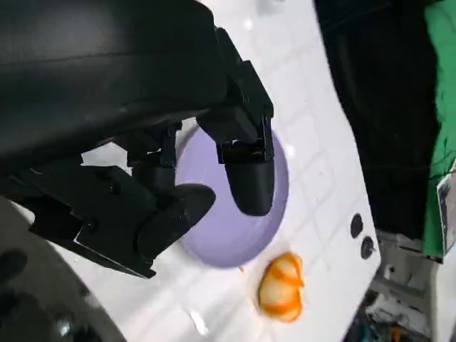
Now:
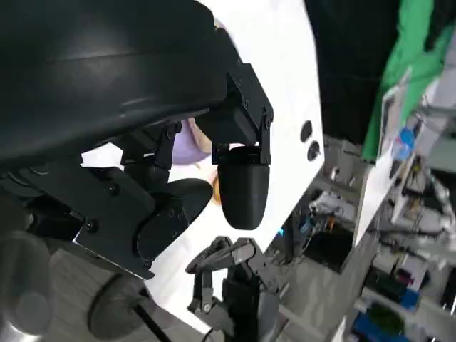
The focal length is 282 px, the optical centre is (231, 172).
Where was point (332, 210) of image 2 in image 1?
[394, 318]
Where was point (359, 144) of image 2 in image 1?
[417, 239]
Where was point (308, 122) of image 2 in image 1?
[357, 215]
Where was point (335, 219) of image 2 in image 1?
[400, 330]
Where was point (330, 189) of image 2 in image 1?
[388, 292]
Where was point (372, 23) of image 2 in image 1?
[408, 115]
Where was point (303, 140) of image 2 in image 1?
[354, 236]
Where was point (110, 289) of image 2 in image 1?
out of view
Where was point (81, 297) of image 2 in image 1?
out of view
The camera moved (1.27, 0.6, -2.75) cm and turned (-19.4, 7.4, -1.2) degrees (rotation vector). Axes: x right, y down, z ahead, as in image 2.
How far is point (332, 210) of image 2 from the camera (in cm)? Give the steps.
In image 1: (394, 318)
Lens distortion: small
With the camera's turn undone = (394, 318) rotated by (19.4, -7.4, 1.2) degrees = (333, 209)
Parallax in x = 333 - 332 = 1 px, too small to triangulate
Depth by eye: about 261.4 cm
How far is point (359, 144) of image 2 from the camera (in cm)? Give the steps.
In image 1: (417, 239)
Lens distortion: small
With the camera's turn undone = (417, 239) rotated by (19.4, -7.4, 1.2) degrees = (365, 144)
Parallax in x = 365 - 359 = 6 px, too small to triangulate
Depth by eye: about 103.6 cm
